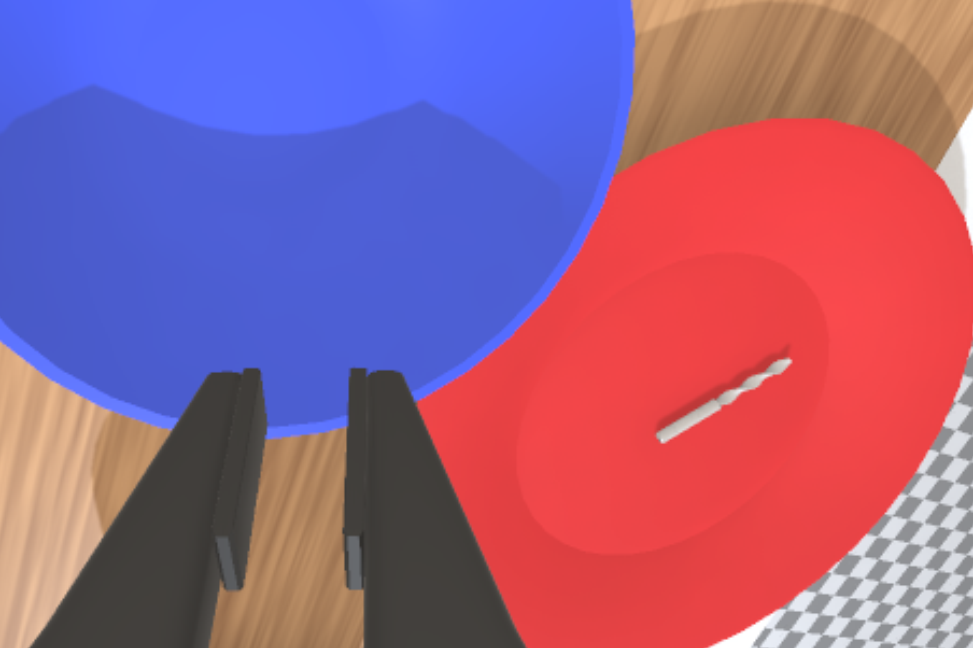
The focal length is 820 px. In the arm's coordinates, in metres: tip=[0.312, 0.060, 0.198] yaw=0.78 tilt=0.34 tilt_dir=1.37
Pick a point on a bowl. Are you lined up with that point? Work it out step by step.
Bowl: at (252, 143)
Spot straight below the gripper: (217, 169)
Offset right in the image: about 0.008 m
Offset up in the image: about 0.006 m
Image right, in the arm's axes = (cos(yaw), sin(yaw)) = (cos(0.78), sin(0.78)) = (0.711, 0.703)
Image up, in the arm's axes = (-sin(yaw), cos(yaw)) = (-0.703, 0.711)
Move = offset right * image right + offset up * image up = 0.008 * (0.711, 0.703) + 0.006 * (-0.703, 0.711) = (0.001, 0.010) m
Target = tip + move = (0.312, 0.060) + (0.001, 0.010) = (0.313, 0.070) m
Length of the move = sqrt(0.001^2 + 0.010^2) = 0.010 m
Lined up (within 0.02 m)? 0.010 < 0.02, so yes
